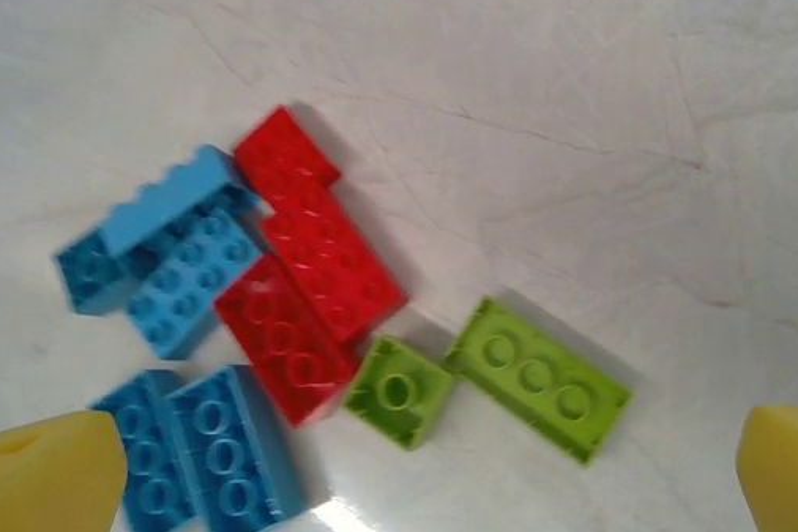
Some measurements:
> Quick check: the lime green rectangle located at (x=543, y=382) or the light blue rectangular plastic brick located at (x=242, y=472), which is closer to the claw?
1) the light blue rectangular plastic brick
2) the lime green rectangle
2
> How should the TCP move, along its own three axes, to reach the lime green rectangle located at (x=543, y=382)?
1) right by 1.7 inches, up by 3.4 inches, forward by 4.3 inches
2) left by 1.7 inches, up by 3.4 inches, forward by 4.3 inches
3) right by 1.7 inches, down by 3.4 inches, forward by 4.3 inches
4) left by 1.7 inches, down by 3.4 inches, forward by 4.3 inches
3
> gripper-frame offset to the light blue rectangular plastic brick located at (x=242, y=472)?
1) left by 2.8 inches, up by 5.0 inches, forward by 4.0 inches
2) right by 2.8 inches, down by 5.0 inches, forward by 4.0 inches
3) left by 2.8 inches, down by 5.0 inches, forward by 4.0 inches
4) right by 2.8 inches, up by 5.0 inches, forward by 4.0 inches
3
